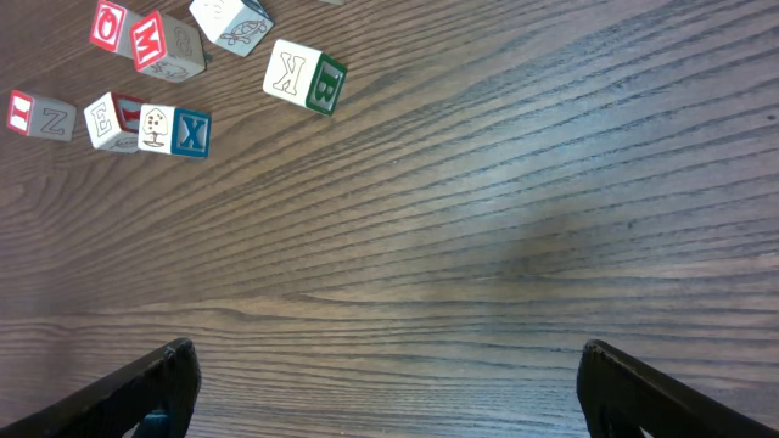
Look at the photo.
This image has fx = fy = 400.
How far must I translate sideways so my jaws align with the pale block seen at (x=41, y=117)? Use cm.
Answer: Best guess: 27.1 cm to the left.
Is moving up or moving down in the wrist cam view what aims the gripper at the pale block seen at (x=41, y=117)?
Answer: In the picture, up.
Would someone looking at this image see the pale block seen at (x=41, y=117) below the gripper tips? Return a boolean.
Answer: False.
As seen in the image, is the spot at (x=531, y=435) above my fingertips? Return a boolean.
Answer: False.
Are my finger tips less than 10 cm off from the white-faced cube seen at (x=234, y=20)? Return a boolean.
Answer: false
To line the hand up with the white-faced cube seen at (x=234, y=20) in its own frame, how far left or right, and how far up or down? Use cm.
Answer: You'd move 8.9 cm to the left and 8.1 cm up.
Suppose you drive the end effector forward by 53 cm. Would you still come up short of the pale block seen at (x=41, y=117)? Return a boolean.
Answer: false
